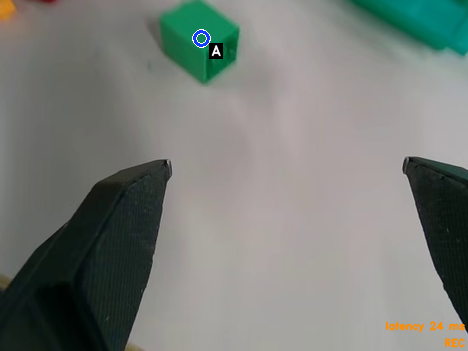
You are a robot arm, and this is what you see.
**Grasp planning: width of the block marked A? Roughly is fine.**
About 50 mm across.

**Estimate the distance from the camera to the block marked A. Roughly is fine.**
201 mm, roughly.

